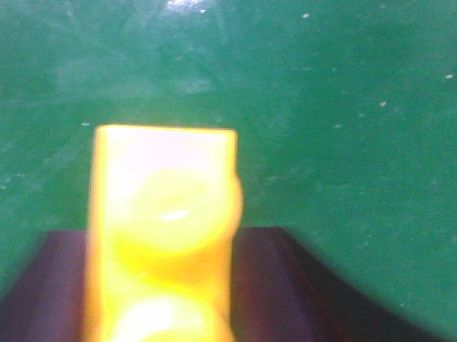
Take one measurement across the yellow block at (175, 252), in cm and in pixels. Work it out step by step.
True size ~ 3.3 cm
Opposite edges: (88, 249), (230, 254)
Size in the image = sqrt((230 - 88)**2 + (254 - 249)**2) = 142 px
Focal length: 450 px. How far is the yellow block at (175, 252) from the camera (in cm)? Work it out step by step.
Distance = focal length * true size / size in the image = 450 * 3.3 / 142 = 10.5 cm
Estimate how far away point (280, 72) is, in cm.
15.7
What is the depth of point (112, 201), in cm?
10.5
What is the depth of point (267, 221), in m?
0.148
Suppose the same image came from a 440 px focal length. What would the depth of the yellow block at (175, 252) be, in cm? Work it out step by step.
Distance = focal length * true size / size in the image = 440 * 3.3 / 142 = 10.2 cm
